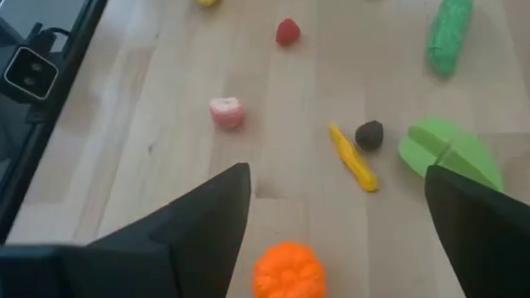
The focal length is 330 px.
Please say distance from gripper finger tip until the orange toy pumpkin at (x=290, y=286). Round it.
about 13 centimetres
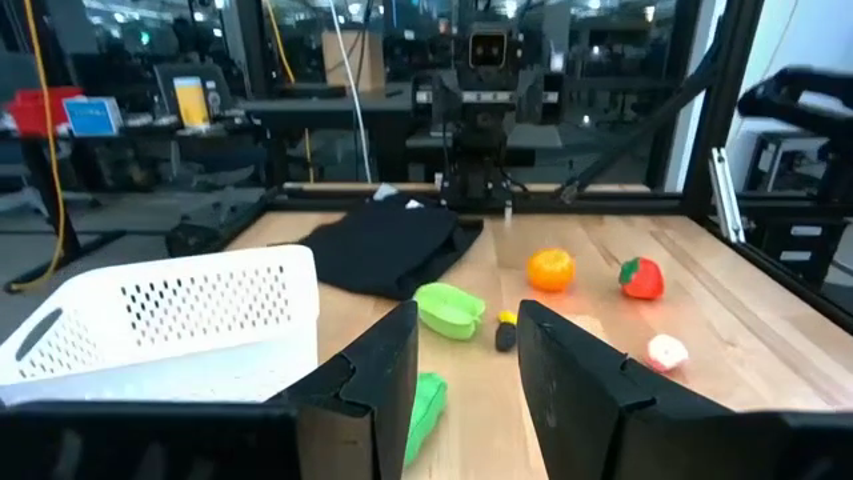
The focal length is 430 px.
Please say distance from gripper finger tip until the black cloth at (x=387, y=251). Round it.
about 45 centimetres
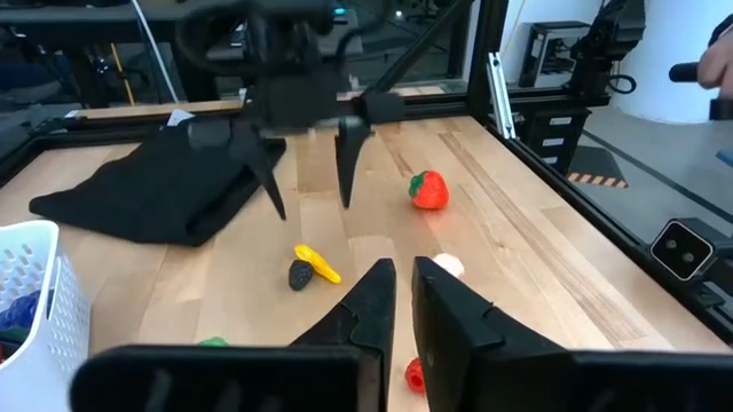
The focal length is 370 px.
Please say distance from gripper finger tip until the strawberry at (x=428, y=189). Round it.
about 32 centimetres
